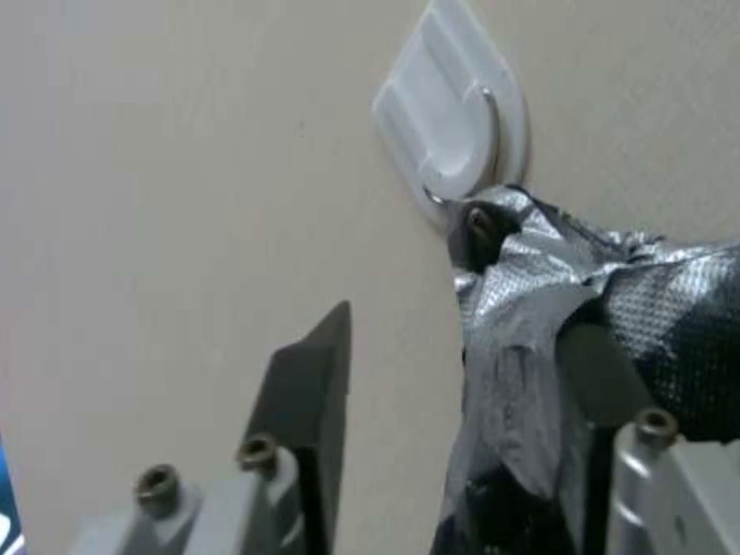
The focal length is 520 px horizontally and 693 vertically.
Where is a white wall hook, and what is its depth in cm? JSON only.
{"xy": [452, 110], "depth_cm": 14.9}
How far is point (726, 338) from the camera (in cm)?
9.3
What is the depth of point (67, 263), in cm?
39.8
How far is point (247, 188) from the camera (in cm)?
22.8
